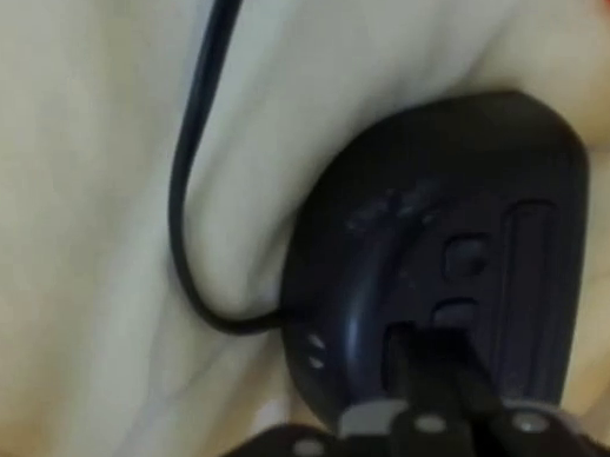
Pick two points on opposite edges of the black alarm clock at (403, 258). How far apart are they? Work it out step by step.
Actual size ≈ 7.0 cm
Edges: (284, 269), (584, 242)
Size in the image = √((584 − 284)² + (269 − 242)²) = 301 px
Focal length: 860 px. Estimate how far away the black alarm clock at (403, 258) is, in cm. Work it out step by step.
Distance from the camera = focal length × actual size / size in the image = 860 × 7.0 / 301 = 20.0 cm
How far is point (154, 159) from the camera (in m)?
0.198
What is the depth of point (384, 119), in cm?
20.3
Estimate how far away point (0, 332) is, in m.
0.205
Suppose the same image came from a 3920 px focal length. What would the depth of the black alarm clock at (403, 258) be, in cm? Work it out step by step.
Distance from the camera = focal length × actual size / size in the image = 3920 × 7.0 / 301 = 91.2 cm
